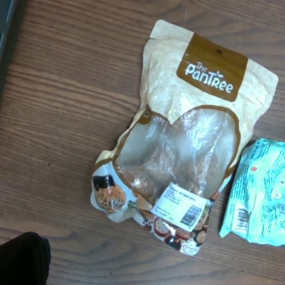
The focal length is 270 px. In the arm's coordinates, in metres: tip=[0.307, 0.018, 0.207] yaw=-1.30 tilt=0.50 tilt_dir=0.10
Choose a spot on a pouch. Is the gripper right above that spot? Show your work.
Pouch: pixel (195, 118)
Spot straight below the gripper: (157, 191)
Error right in the picture ≈ 0.036 m
Error up in the picture ≈ 0.075 m
Picture right, in the arm's axes = (cos(yaw), sin(yaw)) = (cos(-1.30), sin(-1.30)) = (0.267, -0.964)
Picture up, in the arm's axes = (-sin(yaw), cos(yaw)) = (0.964, 0.267)
Move = error right × picture right + error up × picture up = 0.036 × (0.267, -0.964) + 0.075 × (0.964, 0.267) = (0.082, -0.015) m
Target = tip + move = (0.307, 0.018) + (0.082, -0.015) = (0.389, 0.003) m
Distance to move = √(0.082² + (-0.015)²) = 0.083 m
Lined up (within 0.02 m)? 0.083 ≥ 0.02, so no
